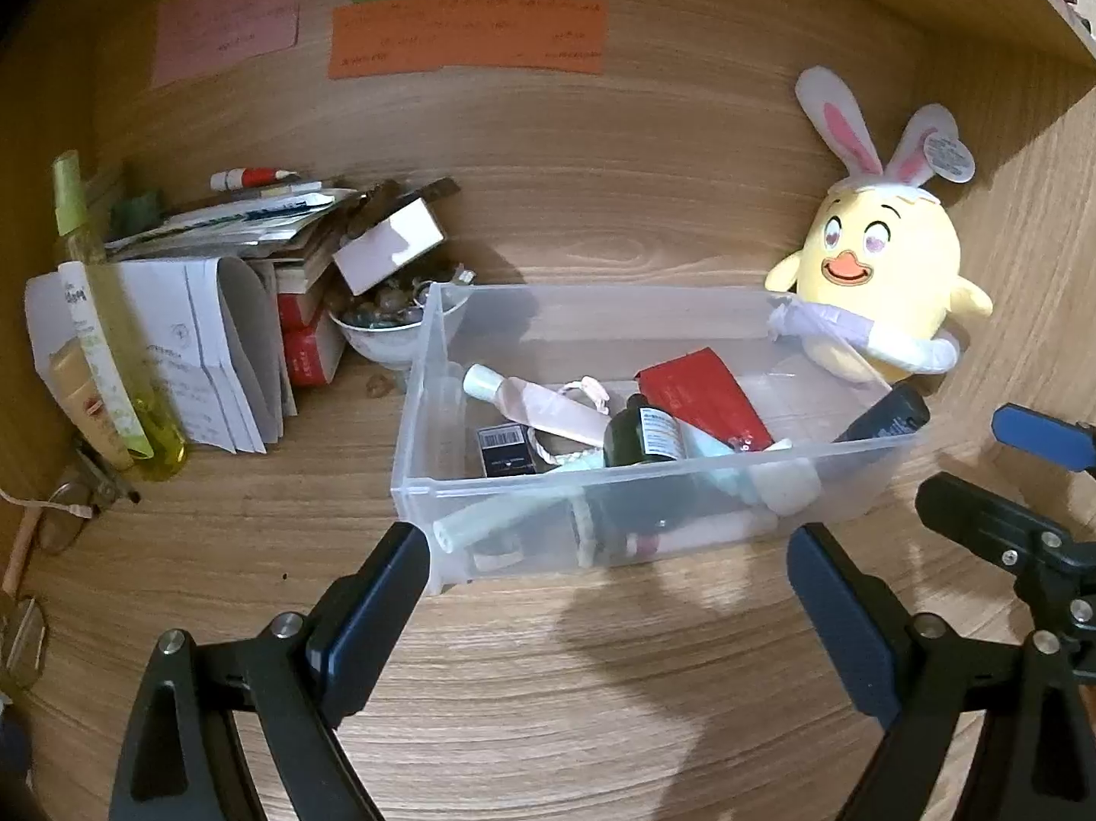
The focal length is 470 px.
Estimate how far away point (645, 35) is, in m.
0.279
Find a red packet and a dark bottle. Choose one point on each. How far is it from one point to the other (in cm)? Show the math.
Red packet: at (695, 389), depth ≈ 29.4 cm
Dark bottle: at (640, 433), depth ≈ 21.2 cm
Gap in the image plane ≈ 4.6 cm
Depth gap = 29.4 - 21.2 = 8.2 cm
Straight-line distance = √(gap in the image plane² + depth gap²) = √(4.6² + 8.2²) = 9.4 cm
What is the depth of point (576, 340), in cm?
31.2
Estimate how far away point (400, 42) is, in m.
0.241
